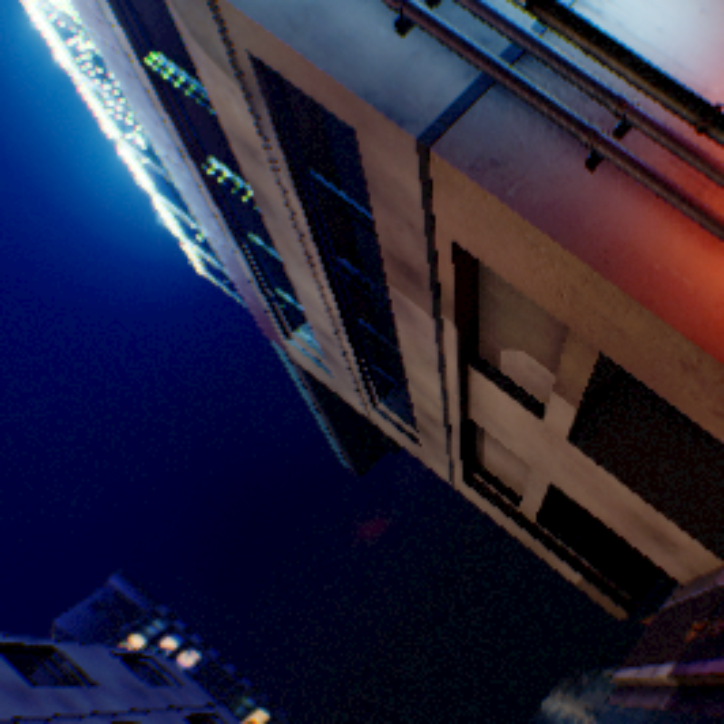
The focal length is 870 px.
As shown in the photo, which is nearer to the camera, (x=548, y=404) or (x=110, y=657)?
(x=548, y=404)

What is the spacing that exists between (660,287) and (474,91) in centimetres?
287

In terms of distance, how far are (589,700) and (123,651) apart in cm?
1695

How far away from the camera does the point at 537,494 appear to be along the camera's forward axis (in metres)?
18.8

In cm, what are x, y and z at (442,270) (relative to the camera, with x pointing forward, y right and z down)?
(1138, 111, -118)

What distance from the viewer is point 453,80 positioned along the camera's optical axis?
9201 millimetres

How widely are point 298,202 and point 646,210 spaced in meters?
6.48

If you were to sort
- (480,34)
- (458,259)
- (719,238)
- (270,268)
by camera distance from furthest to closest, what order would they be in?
(270,268) → (458,259) → (480,34) → (719,238)

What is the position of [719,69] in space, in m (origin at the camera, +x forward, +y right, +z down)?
(8.92, 3.87, -3.17)

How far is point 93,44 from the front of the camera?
15.7m

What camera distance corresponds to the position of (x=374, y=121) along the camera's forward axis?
939 centimetres

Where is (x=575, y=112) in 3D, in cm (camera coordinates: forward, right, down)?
(891, 226, -260)

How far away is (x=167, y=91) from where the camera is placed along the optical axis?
47.7 ft

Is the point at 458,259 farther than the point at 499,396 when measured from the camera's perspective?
No

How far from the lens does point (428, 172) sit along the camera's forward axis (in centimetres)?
937

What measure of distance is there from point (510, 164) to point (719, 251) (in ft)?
7.52

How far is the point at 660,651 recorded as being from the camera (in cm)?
1304

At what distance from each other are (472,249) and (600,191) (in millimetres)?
1936

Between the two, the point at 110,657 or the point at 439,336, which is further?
the point at 110,657

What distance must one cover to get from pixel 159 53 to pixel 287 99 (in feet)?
11.0

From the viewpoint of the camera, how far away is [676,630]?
13.0 metres

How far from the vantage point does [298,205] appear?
13769mm

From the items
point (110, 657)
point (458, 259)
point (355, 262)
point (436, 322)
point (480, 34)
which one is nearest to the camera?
point (480, 34)
